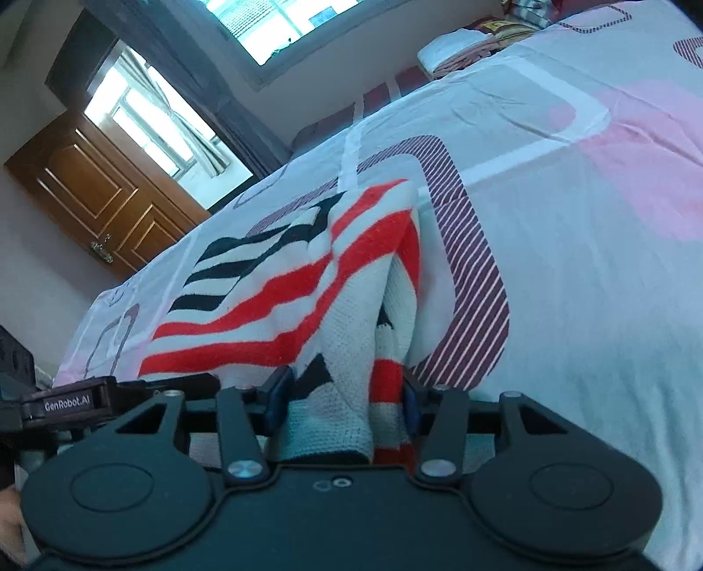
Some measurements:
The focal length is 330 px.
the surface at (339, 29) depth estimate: 1.3 m
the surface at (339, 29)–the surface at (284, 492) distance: 1.9 m
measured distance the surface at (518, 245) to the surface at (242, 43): 2.0 m
